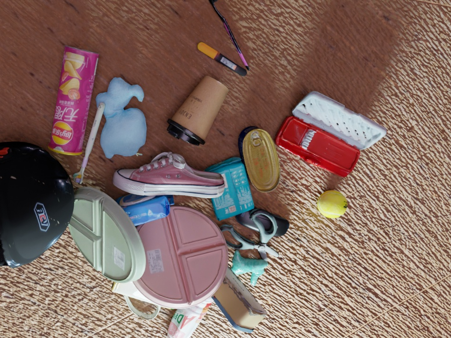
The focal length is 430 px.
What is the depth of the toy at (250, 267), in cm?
104.5
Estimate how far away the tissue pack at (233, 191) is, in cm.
97.3
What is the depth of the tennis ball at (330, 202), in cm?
99.9
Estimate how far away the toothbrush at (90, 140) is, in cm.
91.4
